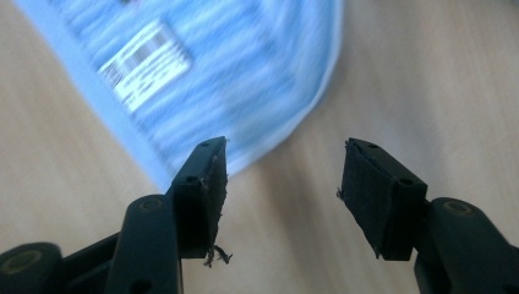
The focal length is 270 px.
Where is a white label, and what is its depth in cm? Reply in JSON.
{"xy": [152, 60], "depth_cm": 13.6}
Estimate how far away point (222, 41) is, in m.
0.134
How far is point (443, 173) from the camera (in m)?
0.148
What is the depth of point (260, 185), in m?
0.148
